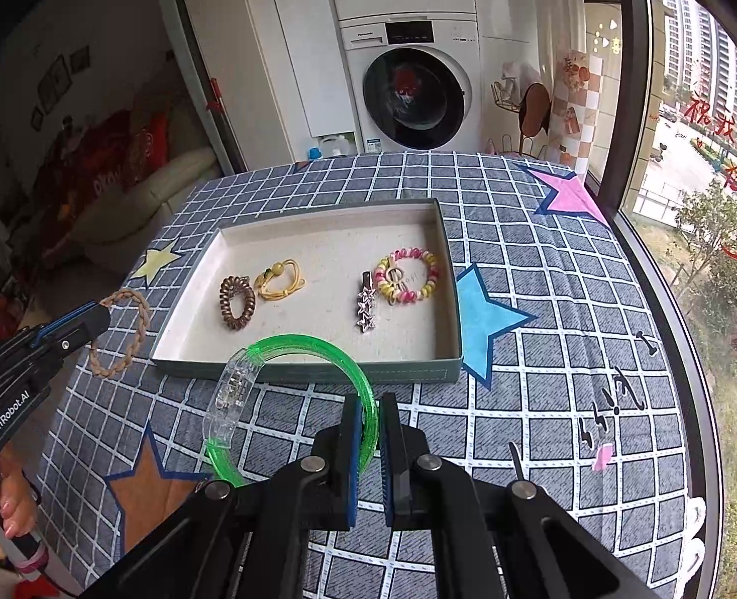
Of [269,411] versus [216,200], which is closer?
[269,411]

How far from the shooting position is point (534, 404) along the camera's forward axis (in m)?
0.203

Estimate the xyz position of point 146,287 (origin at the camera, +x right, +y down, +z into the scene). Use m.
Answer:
(-0.341, -0.026, 0.389)

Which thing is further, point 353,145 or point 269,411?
point 353,145

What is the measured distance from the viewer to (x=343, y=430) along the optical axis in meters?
0.089

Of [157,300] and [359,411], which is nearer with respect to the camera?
[359,411]

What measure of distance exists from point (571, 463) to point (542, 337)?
112 millimetres

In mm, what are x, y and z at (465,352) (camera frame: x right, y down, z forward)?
(80, 43, 244)

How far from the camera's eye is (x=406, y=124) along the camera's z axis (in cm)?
124.4

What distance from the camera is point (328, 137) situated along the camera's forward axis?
1.457m

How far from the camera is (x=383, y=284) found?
0.287 metres

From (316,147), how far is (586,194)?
4.618ft

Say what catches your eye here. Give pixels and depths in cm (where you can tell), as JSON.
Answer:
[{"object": "pink-yellow coil tie", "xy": [410, 276]}, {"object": "washing machine", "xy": [410, 83], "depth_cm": 106.1}, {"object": "green translucent bracelet", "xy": [295, 346]}, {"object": "brown coil tie", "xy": [237, 301]}, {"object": "yellow tie", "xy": [280, 279]}, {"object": "tray", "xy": [425, 372], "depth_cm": 21.5}]

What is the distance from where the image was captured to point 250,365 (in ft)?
0.449

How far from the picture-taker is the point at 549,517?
0.046 metres

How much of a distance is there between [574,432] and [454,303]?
14.3 centimetres

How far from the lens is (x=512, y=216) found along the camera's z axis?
351 millimetres

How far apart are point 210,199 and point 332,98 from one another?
107.7 cm
